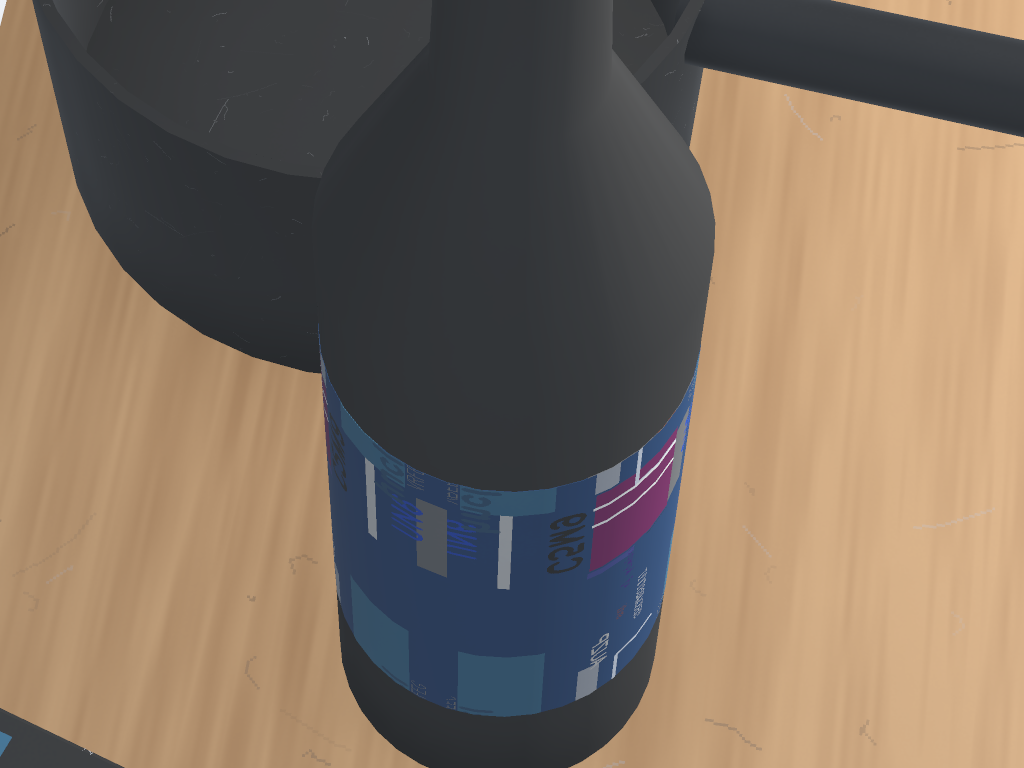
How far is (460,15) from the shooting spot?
0.506 meters

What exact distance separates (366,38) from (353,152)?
262 millimetres

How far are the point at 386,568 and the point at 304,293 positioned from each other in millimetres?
117

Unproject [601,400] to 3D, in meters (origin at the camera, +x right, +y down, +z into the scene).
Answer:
(0.017, 0.003, 0.571)

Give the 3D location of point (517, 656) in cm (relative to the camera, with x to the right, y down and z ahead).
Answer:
(0.1, 5.8, 66.3)

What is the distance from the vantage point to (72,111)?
0.745m

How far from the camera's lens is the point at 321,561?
753 mm

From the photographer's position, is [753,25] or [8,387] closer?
[753,25]

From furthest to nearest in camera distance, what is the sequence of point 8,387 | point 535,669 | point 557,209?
point 8,387 > point 535,669 > point 557,209

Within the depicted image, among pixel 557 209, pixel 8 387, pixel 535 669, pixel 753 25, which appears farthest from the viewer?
pixel 8 387

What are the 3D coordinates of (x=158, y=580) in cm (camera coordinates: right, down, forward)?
(-8.6, 4.8, 75.0)

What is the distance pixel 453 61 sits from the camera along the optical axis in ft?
1.700

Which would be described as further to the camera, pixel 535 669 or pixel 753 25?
pixel 753 25

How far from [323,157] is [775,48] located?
144mm

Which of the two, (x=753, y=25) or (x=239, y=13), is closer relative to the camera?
(x=753, y=25)

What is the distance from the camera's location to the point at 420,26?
2.712 ft

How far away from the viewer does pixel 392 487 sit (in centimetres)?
61.0

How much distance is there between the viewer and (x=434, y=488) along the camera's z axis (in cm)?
60.0

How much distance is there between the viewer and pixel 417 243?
0.550 meters

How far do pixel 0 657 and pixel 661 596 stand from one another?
163mm

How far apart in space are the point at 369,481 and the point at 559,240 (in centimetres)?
9.4

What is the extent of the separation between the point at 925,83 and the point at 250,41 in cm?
20.4

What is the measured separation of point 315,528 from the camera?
2.486 feet
